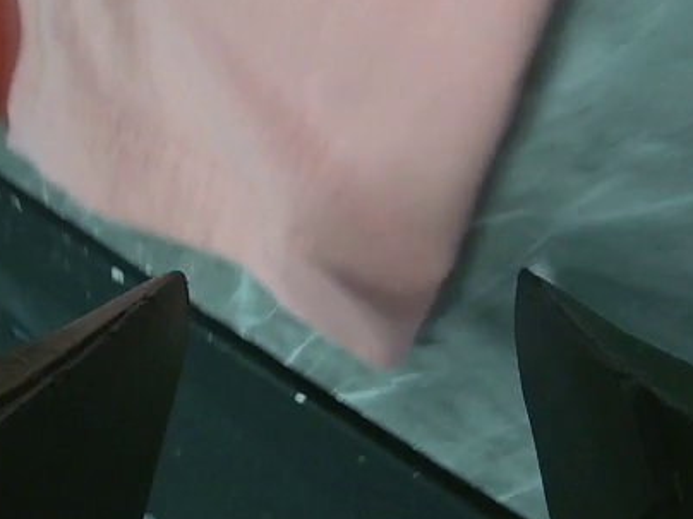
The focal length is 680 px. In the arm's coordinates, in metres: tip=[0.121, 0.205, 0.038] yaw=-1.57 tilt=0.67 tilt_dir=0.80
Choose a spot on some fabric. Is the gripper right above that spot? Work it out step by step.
Fabric: pixel (246, 16)
Where the gripper would land: (406, 239)
Error right in the image ≈ -0.046 m
Error up in the image ≈ 0.052 m
Image right, in the arm's axes = (cos(yaw), sin(yaw)) = (cos(-1.57), sin(-1.57)) = (0.001, -1.000)
Image up, in the arm's axes = (-sin(yaw), cos(yaw)) = (1.000, 0.001)
Move = error right · image right + error up · image up = -0.046 · (0.001, -1.000) + 0.052 · (1.000, 0.001) = (0.052, 0.046) m
New position = tip + move = (0.121, 0.205) + (0.052, 0.046) = (0.173, 0.251) m
Distance to move = √(0.052² + 0.046²) = 0.069 m
Lined up (within 0.02 m)? 0.069 ≥ 0.02, so no
